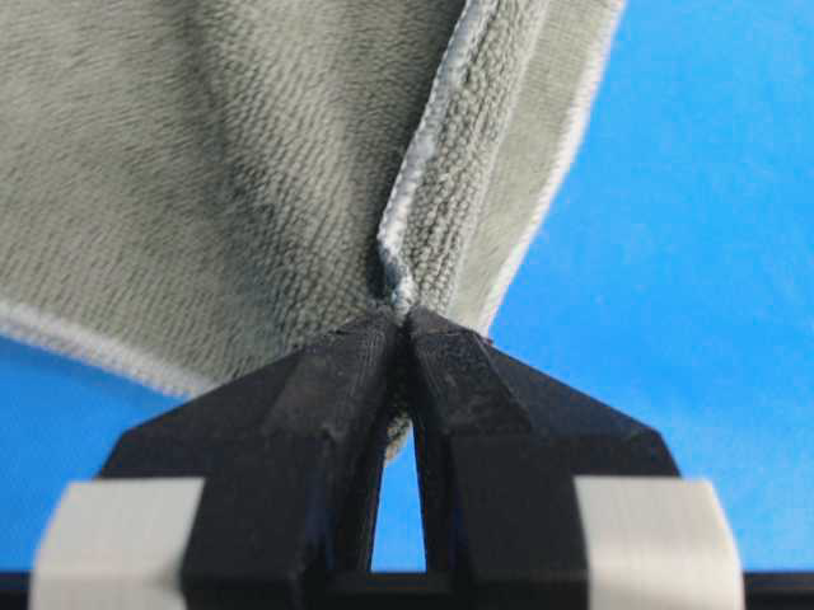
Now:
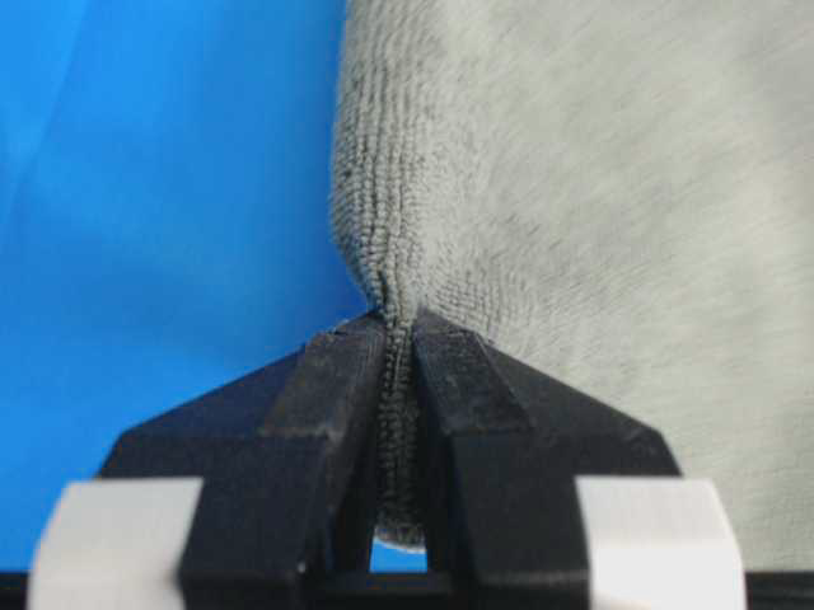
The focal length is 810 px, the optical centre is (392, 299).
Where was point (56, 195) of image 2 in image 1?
out of view
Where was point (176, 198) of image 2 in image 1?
out of view
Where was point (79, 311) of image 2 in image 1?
out of view
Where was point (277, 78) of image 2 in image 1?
out of view
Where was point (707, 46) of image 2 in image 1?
out of view
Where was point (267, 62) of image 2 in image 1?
out of view
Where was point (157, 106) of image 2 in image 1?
out of view
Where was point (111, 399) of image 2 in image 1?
out of view
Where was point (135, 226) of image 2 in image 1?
out of view
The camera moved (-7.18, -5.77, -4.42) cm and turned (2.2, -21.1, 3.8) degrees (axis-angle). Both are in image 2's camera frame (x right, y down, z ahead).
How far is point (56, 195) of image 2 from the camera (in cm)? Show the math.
Match in image 1: out of view, so can't triangulate
Depth by eye ~ 25.4 cm
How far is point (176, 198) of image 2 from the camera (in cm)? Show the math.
Match in image 1: out of view, so can't triangulate
Depth by eye ~ 25.4 cm
